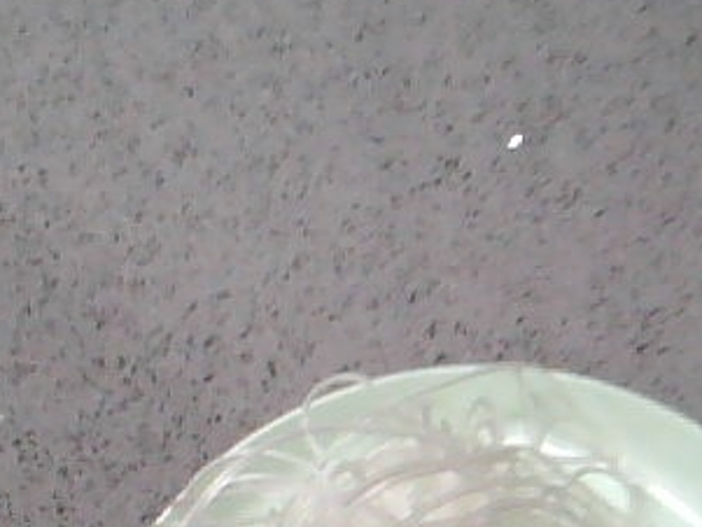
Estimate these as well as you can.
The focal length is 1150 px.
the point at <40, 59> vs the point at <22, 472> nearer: The point at <22, 472>
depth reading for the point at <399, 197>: 38.2 centimeters
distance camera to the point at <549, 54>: 41.8 centimeters
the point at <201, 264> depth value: 37.6 centimeters
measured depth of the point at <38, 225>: 40.0 centimeters
